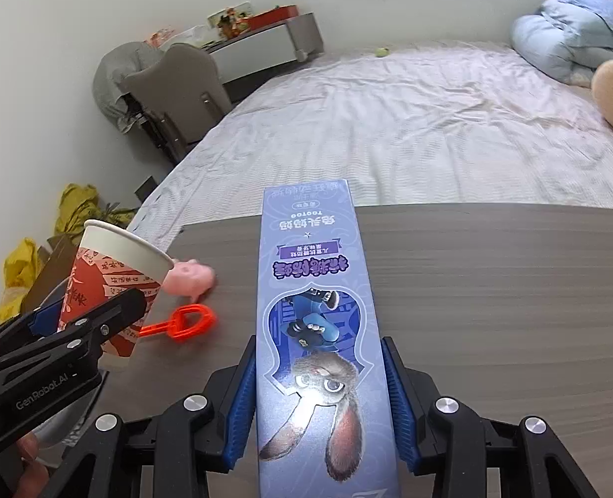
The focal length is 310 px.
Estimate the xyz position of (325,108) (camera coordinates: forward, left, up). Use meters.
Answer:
(0.776, -0.049, 0.385)

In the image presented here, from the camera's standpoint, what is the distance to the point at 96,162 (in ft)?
4.19

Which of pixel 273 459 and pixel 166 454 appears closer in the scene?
pixel 166 454

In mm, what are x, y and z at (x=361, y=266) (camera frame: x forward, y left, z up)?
(118, -21, -7)

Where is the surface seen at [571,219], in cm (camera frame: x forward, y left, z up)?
(19.4, -23.2, 3.3)

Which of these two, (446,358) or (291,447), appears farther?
(446,358)

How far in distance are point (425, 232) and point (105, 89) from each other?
5.402ft

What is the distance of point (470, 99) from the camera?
60.9 cm

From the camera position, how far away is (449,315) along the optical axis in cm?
18.4

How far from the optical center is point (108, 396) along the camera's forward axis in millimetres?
226

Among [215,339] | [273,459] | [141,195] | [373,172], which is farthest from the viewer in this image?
[141,195]

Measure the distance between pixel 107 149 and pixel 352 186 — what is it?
1503 millimetres

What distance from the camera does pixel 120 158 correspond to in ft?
4.67

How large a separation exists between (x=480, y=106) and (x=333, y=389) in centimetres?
73.4

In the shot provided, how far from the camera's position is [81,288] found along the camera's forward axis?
140mm

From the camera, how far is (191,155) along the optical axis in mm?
912

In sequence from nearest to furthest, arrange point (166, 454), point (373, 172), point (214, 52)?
point (166, 454)
point (373, 172)
point (214, 52)

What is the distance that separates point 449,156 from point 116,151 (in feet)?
5.37

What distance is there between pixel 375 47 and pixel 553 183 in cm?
128.9

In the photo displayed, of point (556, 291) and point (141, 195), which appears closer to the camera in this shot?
point (556, 291)

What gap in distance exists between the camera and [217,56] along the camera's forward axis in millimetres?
1208

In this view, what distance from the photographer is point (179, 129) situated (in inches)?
51.35
